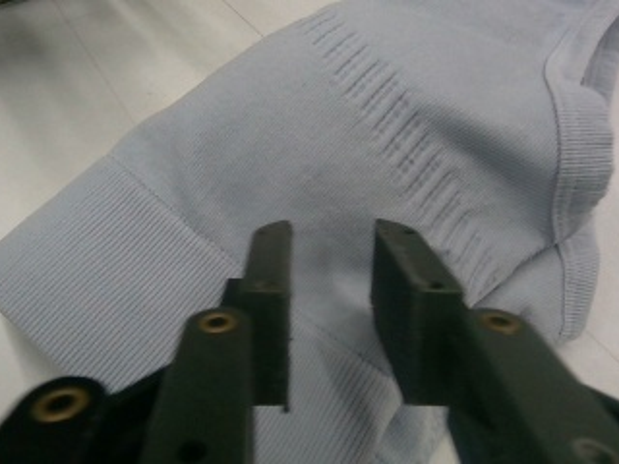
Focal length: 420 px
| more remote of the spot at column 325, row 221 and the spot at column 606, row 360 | spot at column 606, row 360 |
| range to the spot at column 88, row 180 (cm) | 14 |
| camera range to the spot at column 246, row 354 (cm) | 6 |
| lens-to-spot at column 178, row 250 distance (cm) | 13 |
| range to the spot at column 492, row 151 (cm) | 13 |
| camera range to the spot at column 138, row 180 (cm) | 14 |
